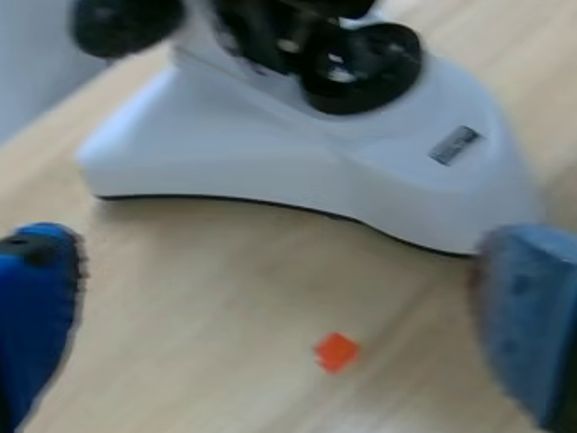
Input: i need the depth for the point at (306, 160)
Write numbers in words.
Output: three hundred sixty-three millimetres
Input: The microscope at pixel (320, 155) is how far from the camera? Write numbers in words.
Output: three hundred fifty-five millimetres
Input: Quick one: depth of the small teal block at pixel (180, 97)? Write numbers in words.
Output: not visible
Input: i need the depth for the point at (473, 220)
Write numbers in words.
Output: three hundred thirty millimetres
